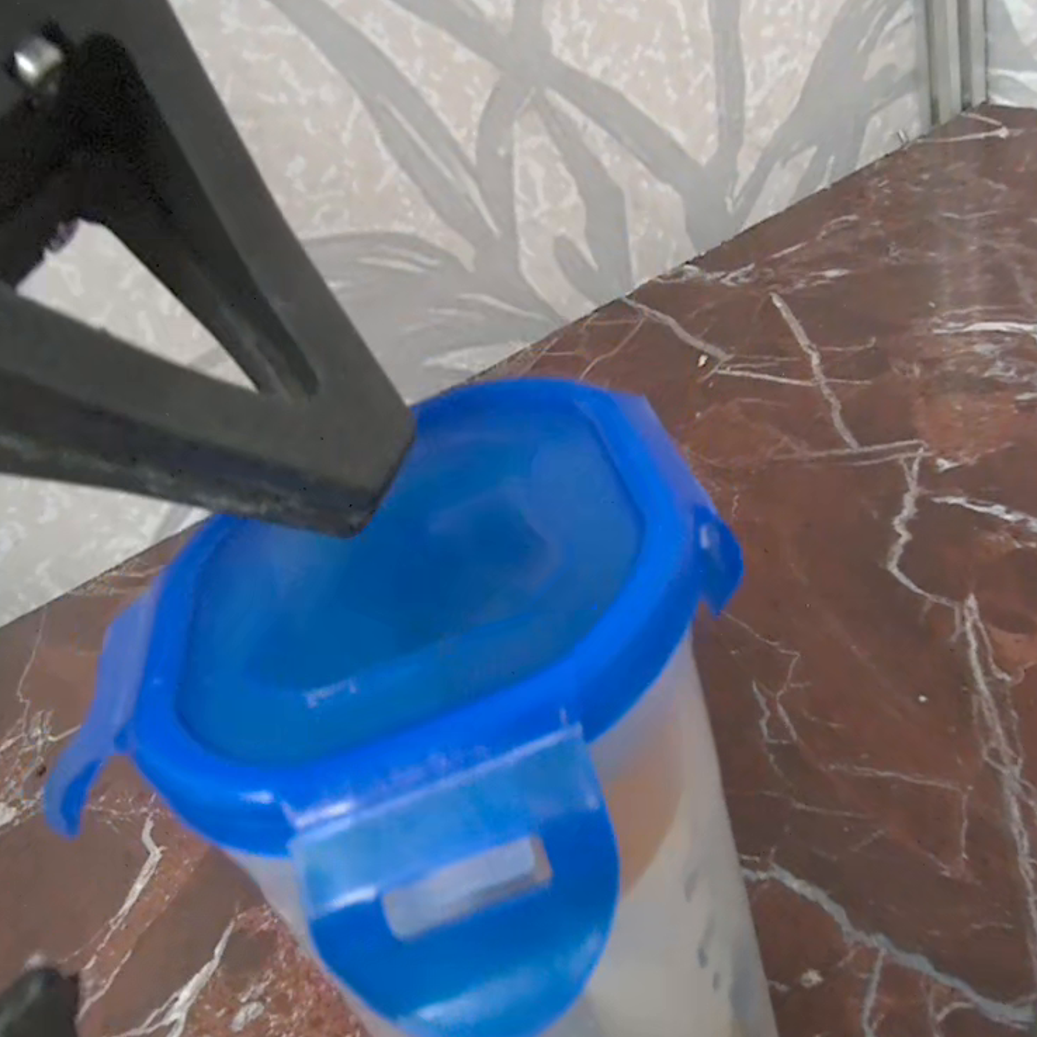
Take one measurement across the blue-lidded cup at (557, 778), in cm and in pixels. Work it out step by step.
Actual size: about 6.7 cm
Endpoints: (356, 1012), (741, 566)
Size in pixels = sqrt((741 - 356)^2 + (1012 - 566)^2) = 589 px
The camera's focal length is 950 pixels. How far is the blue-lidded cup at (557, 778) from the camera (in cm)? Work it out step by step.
Distance = focal length * actual size / size in pixels = 950 * 6.7 / 589 = 10.8 cm
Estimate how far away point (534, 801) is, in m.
0.101
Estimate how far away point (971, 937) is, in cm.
21.5
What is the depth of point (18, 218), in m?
0.130
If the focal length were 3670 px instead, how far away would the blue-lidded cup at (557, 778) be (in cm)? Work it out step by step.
Distance = focal length * actual size / size in pixels = 3670 * 6.7 / 589 = 41.7 cm
